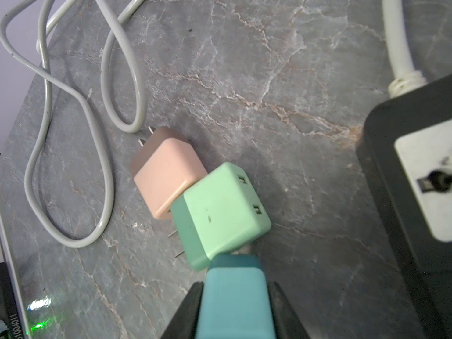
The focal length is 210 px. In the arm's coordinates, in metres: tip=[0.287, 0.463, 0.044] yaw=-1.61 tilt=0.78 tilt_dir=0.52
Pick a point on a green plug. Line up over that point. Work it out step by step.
Green plug: at (224, 212)
Where the gripper would land: (256, 276)
Gap right in the picture ≈ -0.005 m
Gap up in the picture ≈ 0.034 m
Picture right, in the arm's axes = (cos(yaw), sin(yaw)) = (cos(-1.61), sin(-1.61)) = (-0.039, -0.999)
Picture up, in the arm's axes = (-sin(yaw), cos(yaw)) = (0.999, -0.039)
Move = gap right * picture right + gap up * picture up = -0.005 * (-0.039, -0.999) + 0.034 * (0.999, -0.039) = (0.034, 0.004) m
New position = tip + move = (0.287, 0.463) + (0.034, 0.004) = (0.321, 0.467) m
Distance to move = sqrt(0.034^2 + 0.004^2) = 0.034 m
Lined up before the move (within 0.02 m)? 0.034 >= 0.02, so no
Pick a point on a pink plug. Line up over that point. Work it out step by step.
Pink plug: at (166, 174)
Where the gripper would land: (256, 276)
Gap right in the picture ≈ -0.047 m
Gap up in the picture ≈ 0.056 m
Picture right, in the arm's axes = (cos(yaw), sin(yaw)) = (cos(-1.61), sin(-1.61)) = (-0.039, -0.999)
Picture up, in the arm's axes = (-sin(yaw), cos(yaw)) = (0.999, -0.039)
Move = gap right * picture right + gap up * picture up = -0.047 * (-0.039, -0.999) + 0.056 * (0.999, -0.039) = (0.058, 0.045) m
New position = tip + move = (0.287, 0.463) + (0.058, 0.045) = (0.345, 0.508) m
Distance to move = sqrt(0.058^2 + 0.045^2) = 0.073 m
Lined up before the move (within 0.02 m)? 0.073 >= 0.02, so no
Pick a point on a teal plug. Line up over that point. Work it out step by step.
Teal plug: at (234, 319)
Where the gripper would land: (256, 276)
Gap right in the picture ≈ 0.014 m, ignoring height (the point only appears left of the landing spot because of the viewpoint)
Gap up in the picture ≈ 0.002 m
Picture right, in the arm's axes = (cos(yaw), sin(yaw)) = (cos(-1.61), sin(-1.61)) = (-0.039, -0.999)
Picture up, in the arm's axes = (-sin(yaw), cos(yaw)) = (0.999, -0.039)
Move = gap right * picture right + gap up * picture up = 0.014 * (-0.039, -0.999) + 0.002 * (0.999, -0.039) = (0.001, -0.014) m
New position = tip + move = (0.287, 0.463) + (0.001, -0.014) = (0.288, 0.449) m
Distance to move = sqrt(0.001^2 + (-0.014)^2) = 0.014 m
Lined up before the move (within 0.02 m)? 0.014 < 0.02, so yes
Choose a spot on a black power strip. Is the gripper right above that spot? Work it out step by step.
Black power strip: at (445, 189)
Where the gripper would land: (256, 276)
Gap right in the picture ≈ 0.078 m
Gap up in the picture ≈ 0.040 m
Picture right, in the arm's axes = (cos(yaw), sin(yaw)) = (cos(-1.61), sin(-1.61)) = (-0.039, -0.999)
Picture up, in the arm's axes = (-sin(yaw), cos(yaw)) = (0.999, -0.039)
Move = gap right * picture right + gap up * picture up = 0.078 * (-0.039, -0.999) + 0.040 * (0.999, -0.039) = (0.037, -0.079) m
New position = tip + move = (0.287, 0.463) + (0.037, -0.079) = (0.324, 0.384) m
Distance to move = sqrt(0.037^2 + (-0.079)^2) = 0.087 m
Lined up (within 0.02 m)? 0.087 >= 0.02, so no
